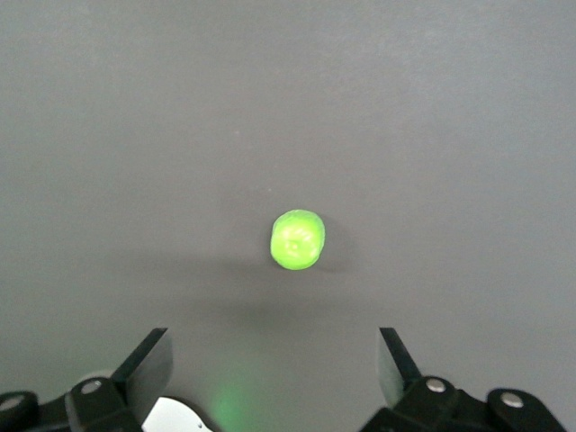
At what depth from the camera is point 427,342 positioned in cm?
49.3

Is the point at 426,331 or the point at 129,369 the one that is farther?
the point at 426,331

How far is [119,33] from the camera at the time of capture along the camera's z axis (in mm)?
450

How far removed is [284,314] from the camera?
1.660 feet

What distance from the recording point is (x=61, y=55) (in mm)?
463

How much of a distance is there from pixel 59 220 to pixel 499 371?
0.674m

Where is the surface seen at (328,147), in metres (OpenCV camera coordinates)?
(0.049, -0.091, 0.454)

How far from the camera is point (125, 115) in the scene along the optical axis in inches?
18.52

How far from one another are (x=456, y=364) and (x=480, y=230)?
199mm

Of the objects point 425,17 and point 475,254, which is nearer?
point 425,17

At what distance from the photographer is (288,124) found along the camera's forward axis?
45.3 centimetres

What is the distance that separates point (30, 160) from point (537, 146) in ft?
2.251

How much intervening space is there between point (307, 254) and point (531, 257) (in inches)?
11.91

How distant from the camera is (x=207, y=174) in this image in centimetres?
47.6

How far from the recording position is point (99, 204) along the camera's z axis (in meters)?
0.500

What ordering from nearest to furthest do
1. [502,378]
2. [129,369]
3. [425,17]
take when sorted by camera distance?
[129,369]
[425,17]
[502,378]

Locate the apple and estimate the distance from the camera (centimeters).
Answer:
(298, 238), 41.1 centimeters

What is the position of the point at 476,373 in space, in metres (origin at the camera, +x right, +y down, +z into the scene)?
(0.268, 0.224, 0.496)
